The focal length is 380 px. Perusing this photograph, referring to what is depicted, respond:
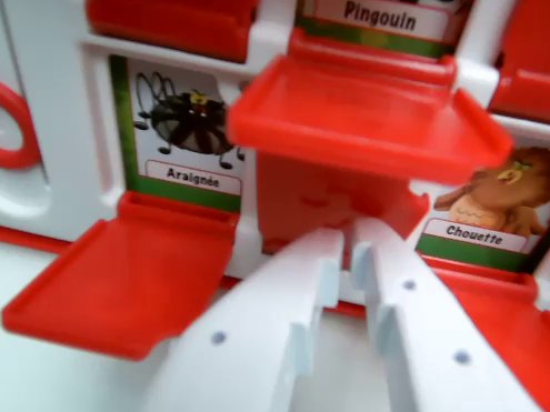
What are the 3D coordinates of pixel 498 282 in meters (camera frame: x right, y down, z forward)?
(0.045, 0.016, 0.076)

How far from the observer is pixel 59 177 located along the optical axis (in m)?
0.08

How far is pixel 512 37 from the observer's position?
50mm

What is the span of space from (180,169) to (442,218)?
0.187ft

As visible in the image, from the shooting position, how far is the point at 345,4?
0.06 m

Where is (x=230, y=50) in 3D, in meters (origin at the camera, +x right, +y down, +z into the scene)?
(-0.007, -0.024, 0.059)

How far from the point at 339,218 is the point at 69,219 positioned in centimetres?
5.9

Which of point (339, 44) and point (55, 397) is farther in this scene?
point (55, 397)

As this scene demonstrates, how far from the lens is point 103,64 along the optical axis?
2.73 inches

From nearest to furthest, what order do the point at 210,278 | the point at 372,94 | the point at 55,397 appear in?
the point at 372,94 < the point at 210,278 < the point at 55,397

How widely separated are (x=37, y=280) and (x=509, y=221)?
87mm

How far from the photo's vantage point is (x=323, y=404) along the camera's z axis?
0.09 m

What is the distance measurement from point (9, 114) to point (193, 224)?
1.60 inches

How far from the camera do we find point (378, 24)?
2.35 inches

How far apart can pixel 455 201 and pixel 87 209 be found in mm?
77

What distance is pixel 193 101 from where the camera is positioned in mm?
75

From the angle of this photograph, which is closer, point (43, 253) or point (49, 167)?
point (49, 167)

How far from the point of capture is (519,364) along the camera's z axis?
0.202 feet

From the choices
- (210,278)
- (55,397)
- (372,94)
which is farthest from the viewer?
(55,397)

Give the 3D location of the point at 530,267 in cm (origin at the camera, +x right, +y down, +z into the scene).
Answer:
(5.6, 1.4, 8.1)

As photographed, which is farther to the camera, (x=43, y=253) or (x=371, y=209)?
(x=43, y=253)

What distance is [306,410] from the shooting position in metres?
0.09

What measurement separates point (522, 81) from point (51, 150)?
0.272 ft
